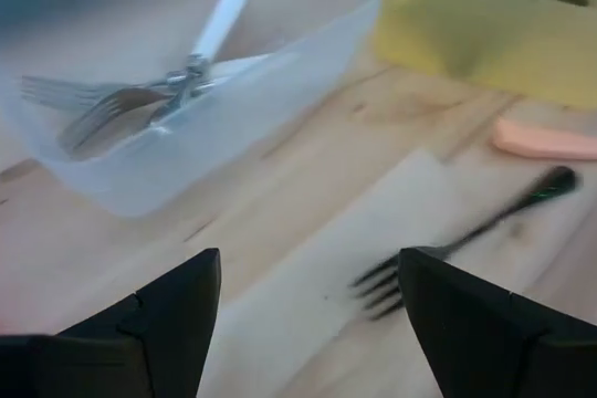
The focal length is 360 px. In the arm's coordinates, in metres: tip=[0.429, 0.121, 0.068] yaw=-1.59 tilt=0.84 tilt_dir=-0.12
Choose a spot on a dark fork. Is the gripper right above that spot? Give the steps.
Dark fork: pixel (457, 245)
Spot straight below the gripper: (283, 310)
Gap right in the image ≈ 0.094 m
Gap up in the image ≈ 0.036 m
Image right, in the arm's axes = (cos(yaw), sin(yaw)) = (cos(-1.59), sin(-1.59)) = (-0.019, -1.000)
Image up, in the arm's axes = (-sin(yaw), cos(yaw)) = (1.000, -0.019)
Move = gap right × image right + gap up × image up = 0.094 × (-0.019, -1.000) + 0.036 × (1.000, -0.019) = (0.034, -0.095) m
Goal = tip + move = (0.429, 0.121) + (0.034, -0.095) = (0.463, 0.026) m
Length of the move = √(0.034² + (-0.095)²) = 0.101 m
Lined up (within 0.02 m)? 0.101 ≥ 0.02, so no
